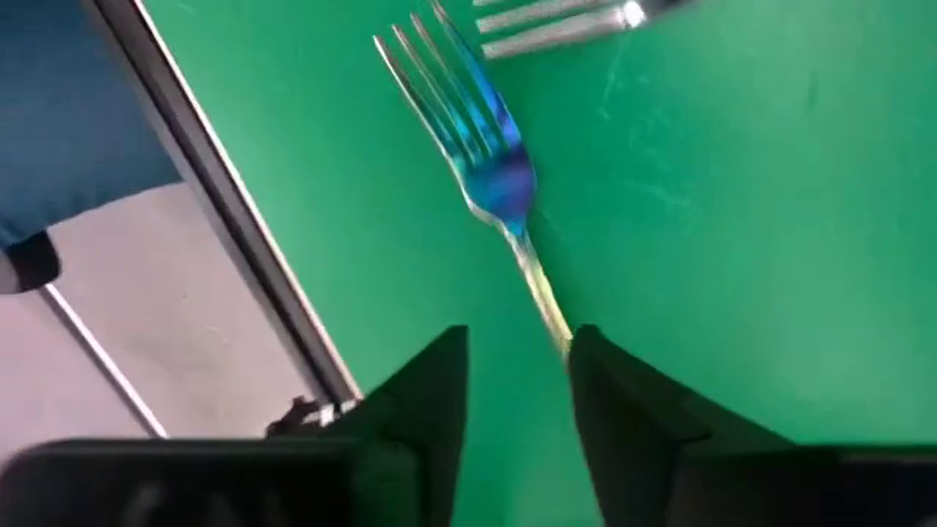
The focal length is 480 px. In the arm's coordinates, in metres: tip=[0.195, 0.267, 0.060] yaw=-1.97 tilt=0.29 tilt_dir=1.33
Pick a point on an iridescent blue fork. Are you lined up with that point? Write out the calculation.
Iridescent blue fork: pixel (491, 161)
Where the gripper would land: (557, 253)
Offset right in the picture ~ -0.024 m
Offset up in the picture ~ 0.029 m
Picture right, in the arm's axes = (cos(yaw), sin(yaw)) = (cos(-1.97), sin(-1.97)) = (-0.389, -0.921)
Picture up, in the arm's axes = (-sin(yaw), cos(yaw)) = (0.921, -0.389)
Move = offset right * picture right + offset up * picture up = -0.024 * (-0.389, -0.921) + 0.029 * (0.921, -0.389) = (0.036, 0.011) m
Target = tip + move = (0.195, 0.267) + (0.036, 0.011) = (0.231, 0.278) m
Length of the move = sqrt(0.036**2 + 0.011**2) = 0.038 m
Lined up (within 0.02 m)? 0.038 >= 0.02, so no
